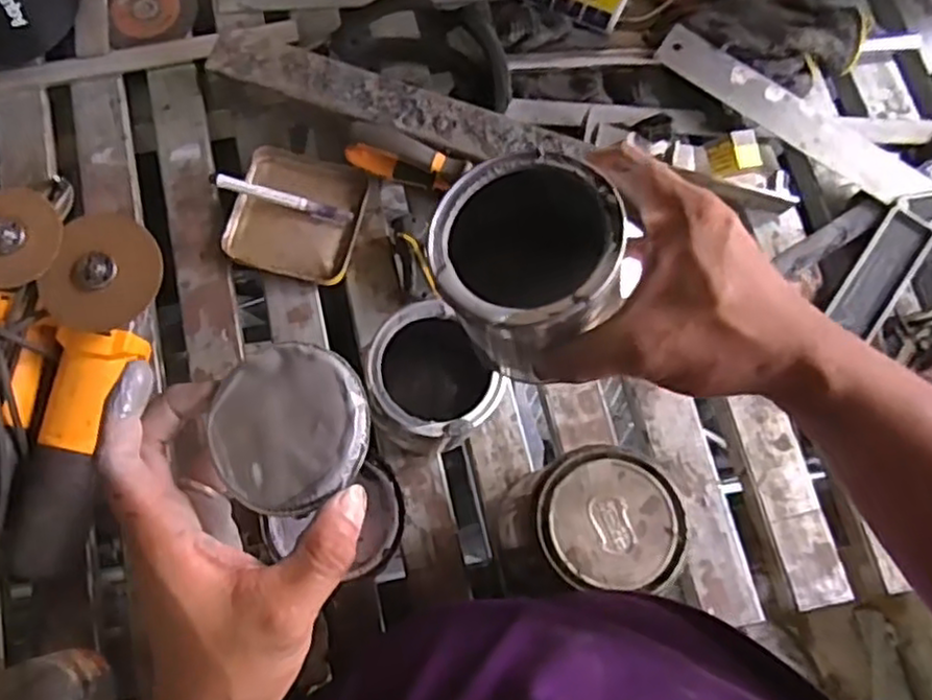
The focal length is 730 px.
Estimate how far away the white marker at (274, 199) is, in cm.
67.4
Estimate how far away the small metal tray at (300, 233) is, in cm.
68.4
